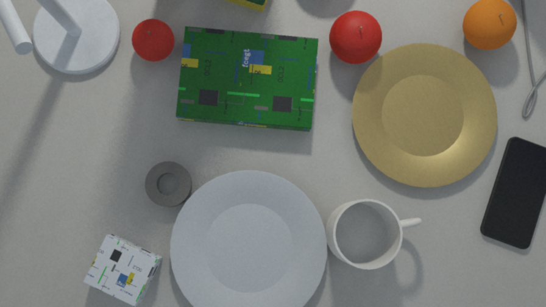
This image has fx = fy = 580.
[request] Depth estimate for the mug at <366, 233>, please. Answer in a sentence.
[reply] In this image, the depth of the mug at <366, 233> is roughly 32.8 inches.
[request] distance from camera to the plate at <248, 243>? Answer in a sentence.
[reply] Measured from the camera, the plate at <248, 243> is 32.5 inches away.
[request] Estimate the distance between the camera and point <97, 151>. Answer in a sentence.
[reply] Point <97, 151> has a depth from the camera of 33.0 inches.
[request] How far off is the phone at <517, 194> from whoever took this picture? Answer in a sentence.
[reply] The picture puts the phone at <517, 194> at a depth of 33.1 inches.
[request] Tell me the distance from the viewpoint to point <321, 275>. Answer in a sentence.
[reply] Relative to the camera, point <321, 275> sits at a depth of 31.8 inches.
